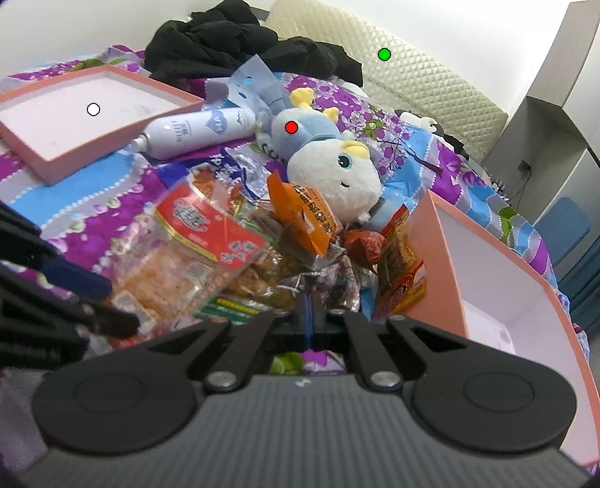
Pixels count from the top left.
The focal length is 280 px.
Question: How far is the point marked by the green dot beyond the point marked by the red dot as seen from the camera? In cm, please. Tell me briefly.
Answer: 112.9 cm farther.

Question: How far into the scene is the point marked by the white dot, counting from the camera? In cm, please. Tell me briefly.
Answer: 34.8 cm.

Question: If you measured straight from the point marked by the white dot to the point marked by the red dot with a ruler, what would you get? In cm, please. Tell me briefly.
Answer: 36.1 cm or so.

